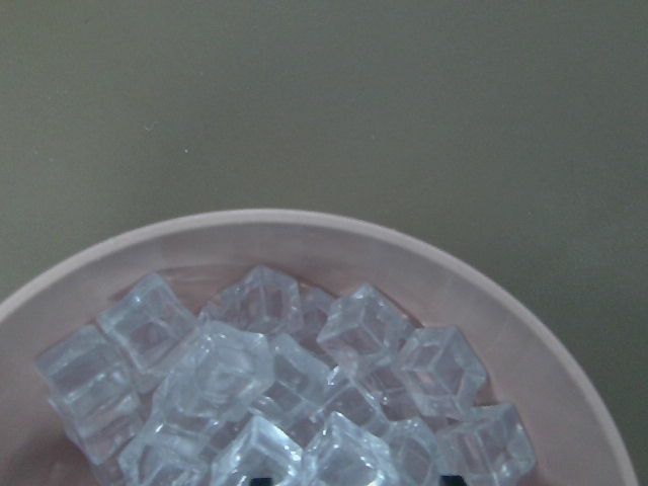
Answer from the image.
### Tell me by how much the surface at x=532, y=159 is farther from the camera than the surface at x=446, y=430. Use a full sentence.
From the camera, the surface at x=532, y=159 is more distant than the surface at x=446, y=430 by 0.060 metres.

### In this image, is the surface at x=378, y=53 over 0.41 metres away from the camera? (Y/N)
N

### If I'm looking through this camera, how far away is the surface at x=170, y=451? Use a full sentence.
The surface at x=170, y=451 appears at a camera distance of 0.154 metres.

